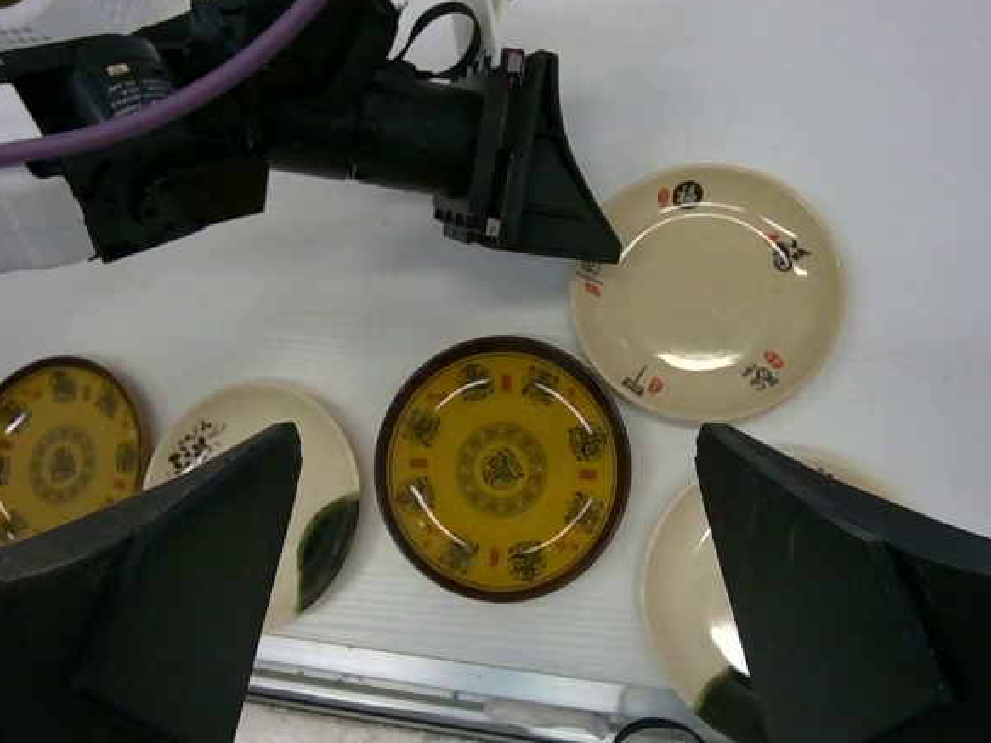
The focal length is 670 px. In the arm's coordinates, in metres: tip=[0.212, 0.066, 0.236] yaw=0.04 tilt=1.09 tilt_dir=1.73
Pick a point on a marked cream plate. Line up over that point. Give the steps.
Marked cream plate: pixel (716, 318)
Spot straight below the gripper: (594, 476)
Offset right in the image ~ 0.074 m
Offset up in the image ~ 0.089 m
Image right, in the arm's axes = (cos(yaw), sin(yaw)) = (cos(0.04), sin(0.04)) = (0.999, 0.040)
Image up, in the arm's axes = (-sin(yaw), cos(yaw)) = (-0.040, 0.999)
Move = offset right * image right + offset up * image up = 0.074 * (0.999, 0.040) + 0.089 * (-0.040, 0.999) = (0.070, 0.092) m
New position = tip + move = (0.212, 0.066) + (0.070, 0.092) = (0.282, 0.158) m
Distance to move = sqrt(0.070**2 + 0.092**2) = 0.116 m
Lined up to begin with (within 0.02 m)? 0.116 >= 0.02, so no
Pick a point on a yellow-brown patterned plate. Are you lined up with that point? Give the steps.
Yellow-brown patterned plate: pixel (503, 454)
Spot straight below the gripper: (594, 476)
Offset right in the image ~ -0.054 m
Offset up in the image ~ 0.013 m
Image right, in the arm's axes = (cos(yaw), sin(yaw)) = (cos(0.04), sin(0.04)) = (0.999, 0.040)
Image up, in the arm's axes = (-sin(yaw), cos(yaw)) = (-0.040, 0.999)
Move = offset right * image right + offset up * image up = -0.054 * (0.999, 0.040) + 0.013 * (-0.040, 0.999) = (-0.054, 0.011) m
New position = tip + move = (0.212, 0.066) + (-0.054, 0.011) = (0.158, 0.077) m
Distance to move = sqrt((-0.054)**2 + 0.011**2) = 0.055 m
Lined up (within 0.02 m)? 0.055 >= 0.02, so no
